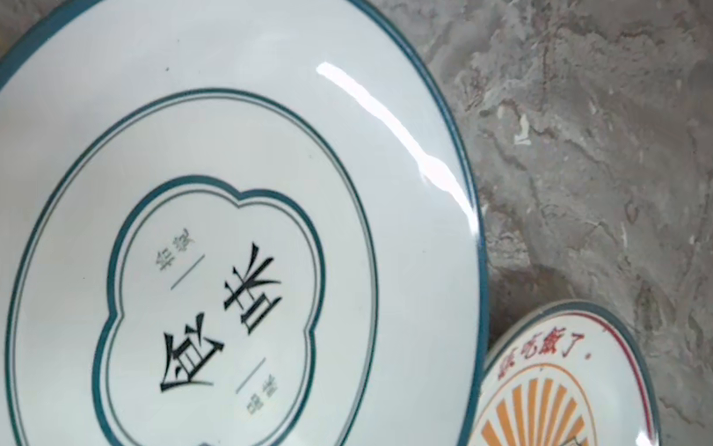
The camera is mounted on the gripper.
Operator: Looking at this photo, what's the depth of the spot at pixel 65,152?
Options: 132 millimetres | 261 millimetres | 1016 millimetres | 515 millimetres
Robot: 132 millimetres
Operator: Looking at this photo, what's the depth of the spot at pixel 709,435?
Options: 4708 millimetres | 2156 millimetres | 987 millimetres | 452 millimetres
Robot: 452 millimetres
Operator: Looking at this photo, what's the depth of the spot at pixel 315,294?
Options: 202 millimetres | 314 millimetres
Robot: 202 millimetres
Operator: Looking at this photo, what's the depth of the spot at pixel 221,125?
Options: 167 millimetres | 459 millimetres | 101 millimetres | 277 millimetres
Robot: 167 millimetres
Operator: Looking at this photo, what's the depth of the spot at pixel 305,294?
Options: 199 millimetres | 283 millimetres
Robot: 199 millimetres
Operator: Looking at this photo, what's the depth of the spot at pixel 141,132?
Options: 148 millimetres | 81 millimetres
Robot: 148 millimetres
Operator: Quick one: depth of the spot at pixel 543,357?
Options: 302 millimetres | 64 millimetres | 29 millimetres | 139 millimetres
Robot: 302 millimetres
